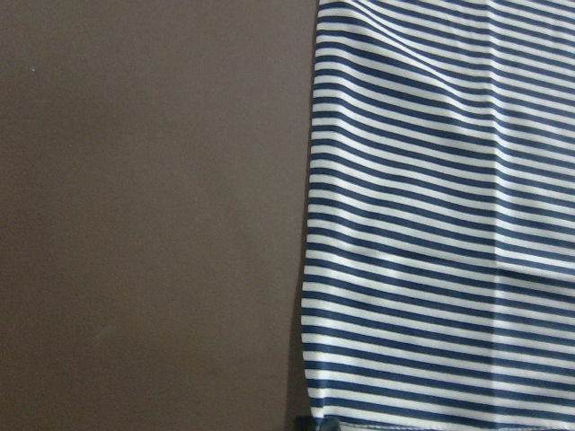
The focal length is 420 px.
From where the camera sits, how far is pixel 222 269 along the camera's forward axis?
6.55 inches

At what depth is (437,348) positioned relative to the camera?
173 mm

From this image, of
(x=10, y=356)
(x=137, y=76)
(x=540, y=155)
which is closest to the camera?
(x=10, y=356)

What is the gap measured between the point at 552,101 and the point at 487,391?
0.14 metres

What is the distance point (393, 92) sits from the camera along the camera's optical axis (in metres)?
0.19

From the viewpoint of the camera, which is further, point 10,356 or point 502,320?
point 502,320

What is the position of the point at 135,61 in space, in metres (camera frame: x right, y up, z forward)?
(-0.064, 0.065, 0.174)

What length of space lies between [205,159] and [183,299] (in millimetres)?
57

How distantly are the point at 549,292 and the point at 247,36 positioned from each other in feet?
0.57

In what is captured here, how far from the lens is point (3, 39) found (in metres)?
0.17

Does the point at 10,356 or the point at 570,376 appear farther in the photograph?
the point at 570,376

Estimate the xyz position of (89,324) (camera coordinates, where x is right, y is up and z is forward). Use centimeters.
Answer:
(-7.4, -4.0, 15.6)

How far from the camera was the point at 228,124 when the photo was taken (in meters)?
0.18

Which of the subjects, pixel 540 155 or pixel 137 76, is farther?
pixel 540 155

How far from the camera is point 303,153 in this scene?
179mm

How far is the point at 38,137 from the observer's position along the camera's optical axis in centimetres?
16.4

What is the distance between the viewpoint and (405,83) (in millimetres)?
188

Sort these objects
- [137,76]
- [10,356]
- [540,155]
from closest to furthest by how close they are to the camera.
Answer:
[10,356] < [137,76] < [540,155]

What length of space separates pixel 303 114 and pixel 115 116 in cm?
7.8

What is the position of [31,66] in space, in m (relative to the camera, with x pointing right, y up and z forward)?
(-0.103, 0.061, 0.167)

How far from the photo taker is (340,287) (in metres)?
0.17

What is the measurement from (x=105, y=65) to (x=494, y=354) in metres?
0.20

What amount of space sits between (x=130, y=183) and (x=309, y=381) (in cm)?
10.5
